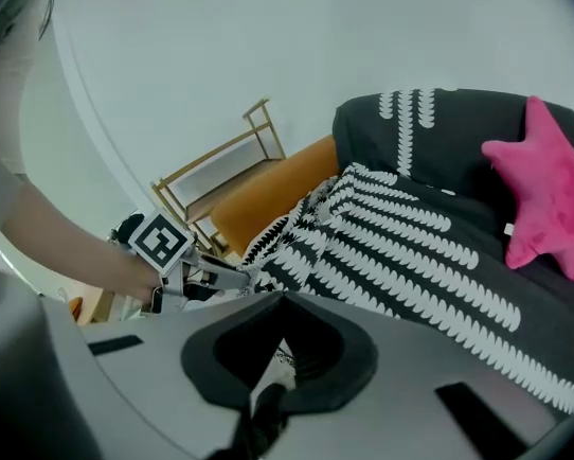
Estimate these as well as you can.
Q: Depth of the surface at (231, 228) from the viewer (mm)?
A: 500mm.
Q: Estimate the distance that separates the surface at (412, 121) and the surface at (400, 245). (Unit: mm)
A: 410mm.
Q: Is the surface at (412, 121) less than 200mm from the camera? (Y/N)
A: N.
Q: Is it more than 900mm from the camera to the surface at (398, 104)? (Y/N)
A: N.
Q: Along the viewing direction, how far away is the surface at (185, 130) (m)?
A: 0.822m.
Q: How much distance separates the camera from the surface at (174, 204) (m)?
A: 0.922m.
